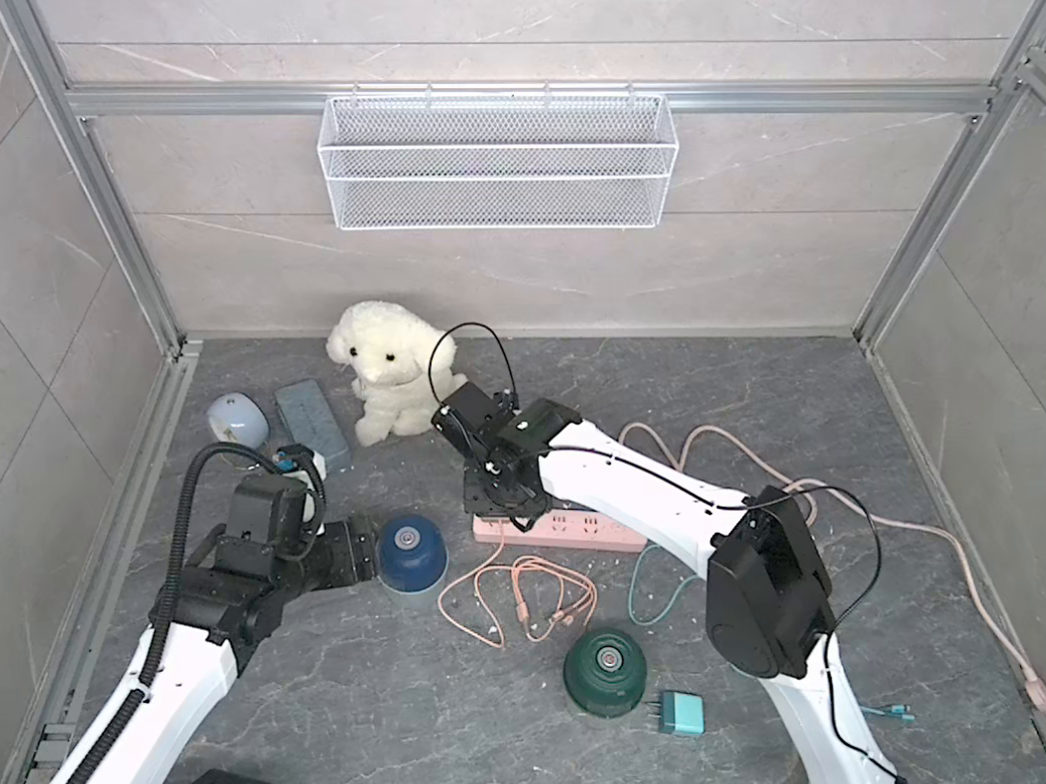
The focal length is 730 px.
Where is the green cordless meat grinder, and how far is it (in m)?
(606, 671), 0.765 m
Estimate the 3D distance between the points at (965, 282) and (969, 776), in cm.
65.2
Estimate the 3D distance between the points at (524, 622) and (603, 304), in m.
0.556
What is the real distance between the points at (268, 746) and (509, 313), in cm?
74.2
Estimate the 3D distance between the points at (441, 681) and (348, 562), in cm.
24.7
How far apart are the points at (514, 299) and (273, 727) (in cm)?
72.5
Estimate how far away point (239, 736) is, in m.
0.834
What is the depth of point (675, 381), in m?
1.172
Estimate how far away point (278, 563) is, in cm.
64.6
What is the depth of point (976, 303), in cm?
102.4
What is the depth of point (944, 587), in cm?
94.5
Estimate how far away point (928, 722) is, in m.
0.836
